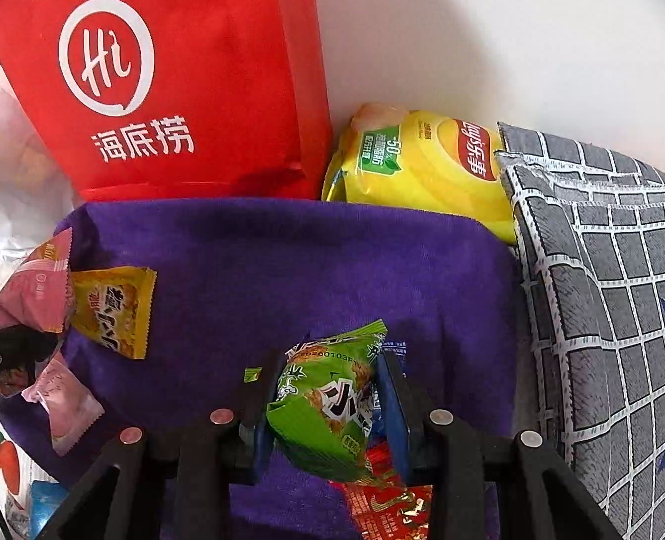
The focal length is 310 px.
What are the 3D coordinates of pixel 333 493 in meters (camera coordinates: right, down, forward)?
(0.001, 0.109, 0.121)

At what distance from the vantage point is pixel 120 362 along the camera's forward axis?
163 mm

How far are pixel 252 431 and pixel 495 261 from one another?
0.490ft

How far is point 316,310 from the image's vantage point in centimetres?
17.6

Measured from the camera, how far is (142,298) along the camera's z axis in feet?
0.593

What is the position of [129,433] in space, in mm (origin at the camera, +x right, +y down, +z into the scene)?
(-55, 44, 61)

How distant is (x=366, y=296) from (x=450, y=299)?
4.9 cm

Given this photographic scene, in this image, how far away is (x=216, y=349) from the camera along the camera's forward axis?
16.8 cm

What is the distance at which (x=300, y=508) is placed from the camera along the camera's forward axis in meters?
0.117

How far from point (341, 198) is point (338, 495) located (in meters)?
0.173

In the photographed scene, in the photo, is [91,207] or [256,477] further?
[91,207]

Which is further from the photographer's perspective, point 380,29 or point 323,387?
point 380,29

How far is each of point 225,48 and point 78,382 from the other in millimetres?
221

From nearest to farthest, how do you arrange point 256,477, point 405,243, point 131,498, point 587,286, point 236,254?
1. point 131,498
2. point 256,477
3. point 587,286
4. point 405,243
5. point 236,254

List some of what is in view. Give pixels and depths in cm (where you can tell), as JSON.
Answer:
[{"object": "green snack packet", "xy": [331, 405], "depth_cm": 9.4}, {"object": "purple cloth", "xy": [286, 261], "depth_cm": 19.4}, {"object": "red sachet", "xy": [390, 530], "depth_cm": 8.8}, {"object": "small pink sachet", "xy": [62, 405]}, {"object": "grey checked cloth", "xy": [624, 291]}, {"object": "yellow chip bag", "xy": [425, 166], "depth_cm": 18.9}]

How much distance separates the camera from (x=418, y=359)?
153 mm

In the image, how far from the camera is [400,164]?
0.189 meters

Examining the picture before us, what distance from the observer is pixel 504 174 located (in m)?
0.159
